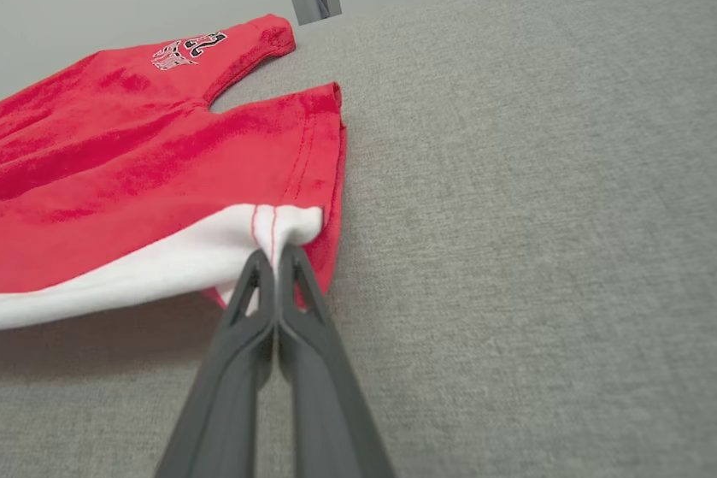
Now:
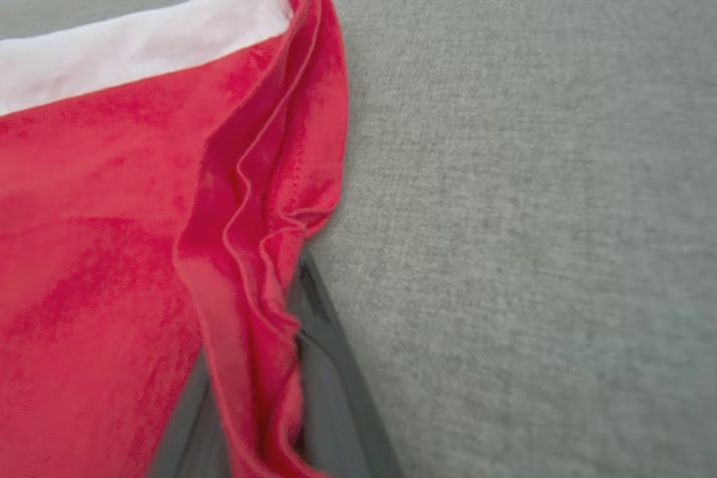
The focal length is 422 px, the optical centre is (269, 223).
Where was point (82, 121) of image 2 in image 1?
[103, 122]
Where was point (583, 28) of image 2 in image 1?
[314, 47]
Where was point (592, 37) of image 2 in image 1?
[316, 49]
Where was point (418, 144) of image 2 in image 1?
[252, 93]
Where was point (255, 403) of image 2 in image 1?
[197, 142]
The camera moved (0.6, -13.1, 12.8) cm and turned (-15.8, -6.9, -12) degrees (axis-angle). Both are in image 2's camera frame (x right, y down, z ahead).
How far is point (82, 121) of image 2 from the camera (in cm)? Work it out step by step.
Match in image 1: (103, 122)
Lens distortion: small
Corrected for the turn = (103, 122) rotated by (15.8, 6.9, 12) degrees = (182, -37)
Shift in y = -37 - 121 = -158 px
Pixels from centre = -37 - 223 = -260 px
Depth = (focal length · move down - pixels from centre · move ahead) / shift = (422 · (-13.1) - (-260) · 12.8) / (-158) = (-5528.2 - (-3328)) / (-158) = -2200.2 / (-158) = 13.9 cm
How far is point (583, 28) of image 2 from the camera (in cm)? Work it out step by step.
Match in image 1: (314, 47)
Lens distortion: too large to triangulate
Depth ≈ 12.1 cm
